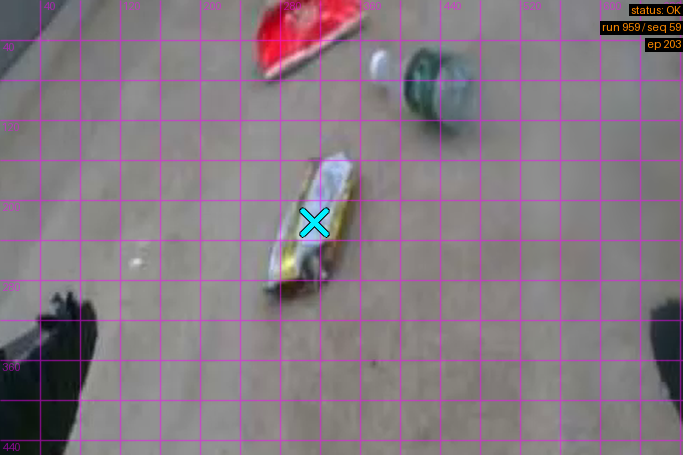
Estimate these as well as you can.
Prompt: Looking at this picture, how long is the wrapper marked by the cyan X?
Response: ~0.158 metres

